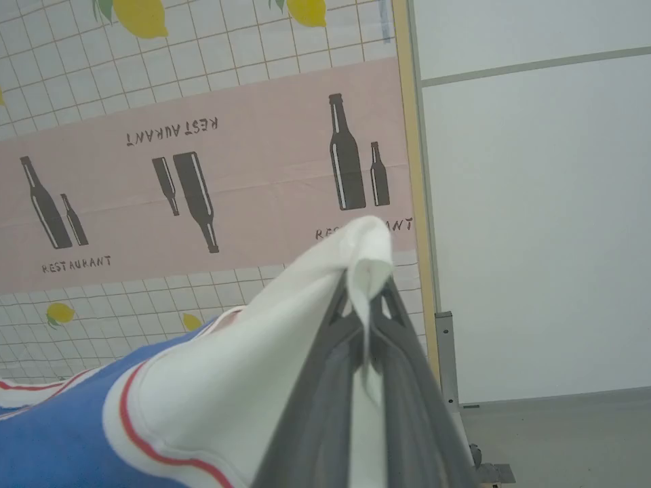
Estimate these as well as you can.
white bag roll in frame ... No.
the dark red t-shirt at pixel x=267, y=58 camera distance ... Not in view.
